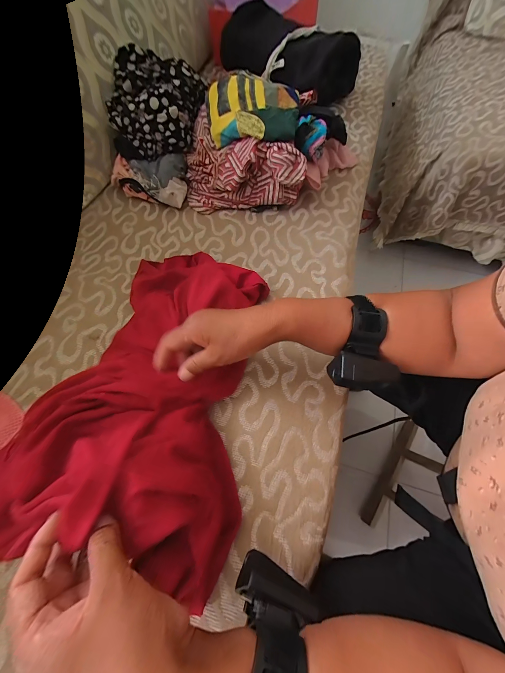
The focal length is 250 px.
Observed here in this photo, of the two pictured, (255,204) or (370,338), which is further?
(255,204)

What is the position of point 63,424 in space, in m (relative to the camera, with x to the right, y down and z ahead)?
(-0.178, 0.082, 0.233)

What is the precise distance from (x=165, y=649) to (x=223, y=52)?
36.91 inches

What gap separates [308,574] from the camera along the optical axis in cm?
27.1

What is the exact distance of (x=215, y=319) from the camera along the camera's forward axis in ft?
0.859

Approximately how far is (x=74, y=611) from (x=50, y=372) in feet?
0.960

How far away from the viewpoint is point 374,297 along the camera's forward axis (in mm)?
281

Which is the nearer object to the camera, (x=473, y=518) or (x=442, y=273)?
(x=473, y=518)

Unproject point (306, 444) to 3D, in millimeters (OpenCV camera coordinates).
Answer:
(70, 140, 321)

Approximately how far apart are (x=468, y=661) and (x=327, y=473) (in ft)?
0.524

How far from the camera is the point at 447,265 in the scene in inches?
34.17

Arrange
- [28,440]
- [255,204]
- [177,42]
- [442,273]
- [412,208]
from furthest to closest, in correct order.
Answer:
[442,273] > [412,208] > [177,42] > [255,204] > [28,440]

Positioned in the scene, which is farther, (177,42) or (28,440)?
(177,42)

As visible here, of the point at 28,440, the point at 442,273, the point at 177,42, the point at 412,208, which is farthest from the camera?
the point at 442,273

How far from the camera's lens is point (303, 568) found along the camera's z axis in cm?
27.1

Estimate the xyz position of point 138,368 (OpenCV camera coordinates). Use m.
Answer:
(-0.139, 0.039, 0.300)

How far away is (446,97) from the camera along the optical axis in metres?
0.637

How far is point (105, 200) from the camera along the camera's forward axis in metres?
0.519

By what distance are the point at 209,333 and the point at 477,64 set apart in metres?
0.995

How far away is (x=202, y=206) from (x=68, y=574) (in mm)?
541

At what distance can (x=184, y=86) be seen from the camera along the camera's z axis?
0.472 meters

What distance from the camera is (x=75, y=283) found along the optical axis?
429 millimetres

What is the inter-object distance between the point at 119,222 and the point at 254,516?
558 millimetres
